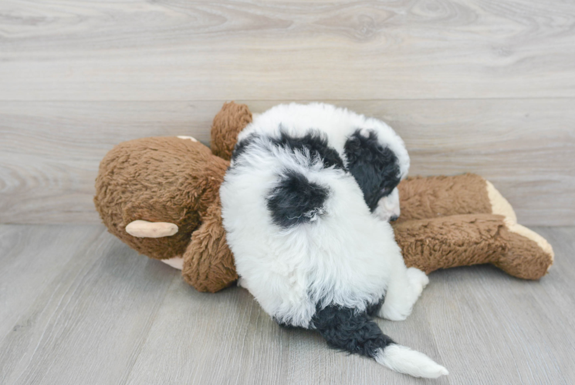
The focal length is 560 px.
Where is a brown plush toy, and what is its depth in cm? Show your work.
Location: (192, 226)
Opposite edges: (97, 190), (548, 243)
Span in the image = √((548 - 97)² + (243 - 190)²) = 454 px
True span ≈ 47.7 cm
Distance from the camera = focal length · true span / span in the image = 560 · 47.7 / 454 = 58.8 cm
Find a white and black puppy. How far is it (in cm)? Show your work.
Location: (323, 228)
Opposite edges: (276, 108), (393, 369)
Span in the image = √((393 - 276)² + (369 - 108)²) = 286 px
True span ≈ 26.0 cm
Distance from the camera = focal length · true span / span in the image = 560 · 26.0 / 286 = 50.9 cm
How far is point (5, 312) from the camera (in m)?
0.583
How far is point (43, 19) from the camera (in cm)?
62.5
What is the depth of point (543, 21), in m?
0.604
